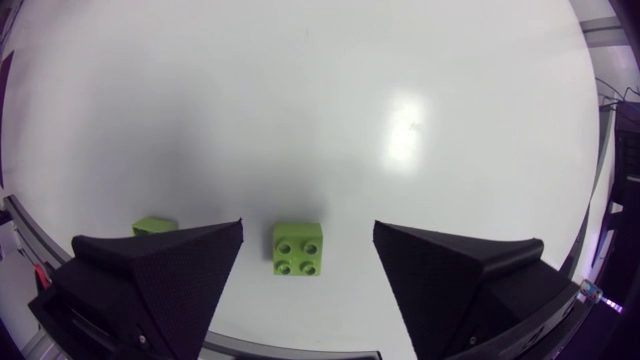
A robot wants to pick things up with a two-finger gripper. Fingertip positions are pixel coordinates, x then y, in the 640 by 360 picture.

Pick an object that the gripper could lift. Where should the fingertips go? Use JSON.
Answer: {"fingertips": [[259, 244], [335, 245]]}

